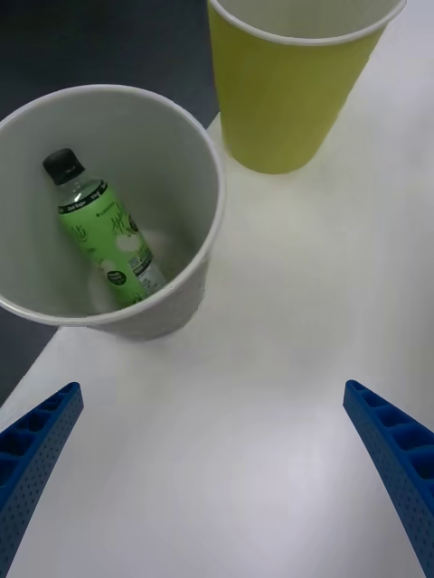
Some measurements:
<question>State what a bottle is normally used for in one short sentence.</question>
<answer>It is used to hold and carry liquids, such as drinks.</answer>
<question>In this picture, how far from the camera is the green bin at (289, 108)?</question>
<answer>39.5 cm</answer>
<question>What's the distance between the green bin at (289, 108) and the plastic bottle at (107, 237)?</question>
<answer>24.7 cm</answer>
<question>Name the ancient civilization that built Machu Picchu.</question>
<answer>The Inca</answer>
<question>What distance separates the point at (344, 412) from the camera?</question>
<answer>43.8 cm</answer>
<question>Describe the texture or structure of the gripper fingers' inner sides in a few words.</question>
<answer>Ribbed, with a row of hollow gaps</answer>
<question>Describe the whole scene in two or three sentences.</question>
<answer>Two open, tapered containers, one white and one yellow-green, stand on a white surface with a dark area behind them. A bottle with a green label and a black cap lies inside the white container. Two blue gripper fingers reach in from the lower left and lower right edges.</answer>
